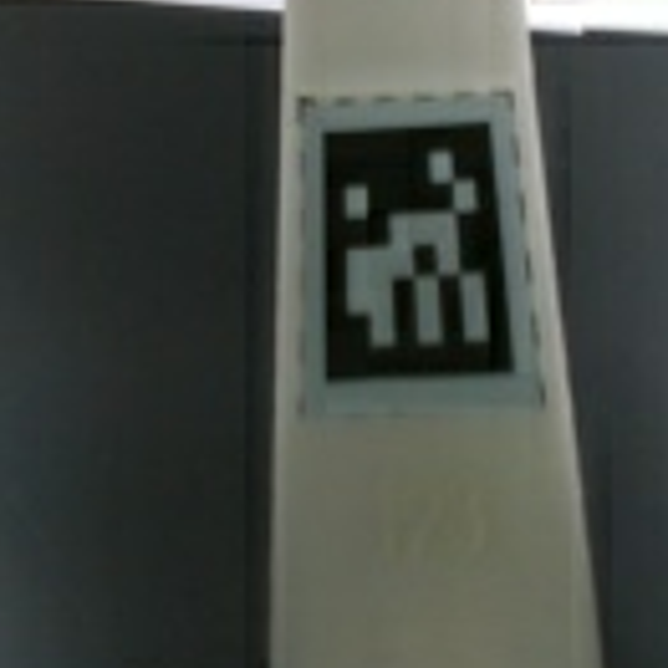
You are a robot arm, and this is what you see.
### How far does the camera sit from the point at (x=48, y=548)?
0.383 m

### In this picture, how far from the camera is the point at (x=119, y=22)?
0.271 m

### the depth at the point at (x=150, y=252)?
0.310 m

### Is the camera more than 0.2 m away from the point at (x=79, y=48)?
yes

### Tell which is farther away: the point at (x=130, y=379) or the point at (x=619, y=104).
the point at (x=130, y=379)

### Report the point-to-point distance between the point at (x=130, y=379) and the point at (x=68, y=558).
0.080 m

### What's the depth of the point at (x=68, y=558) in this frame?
0.386 m

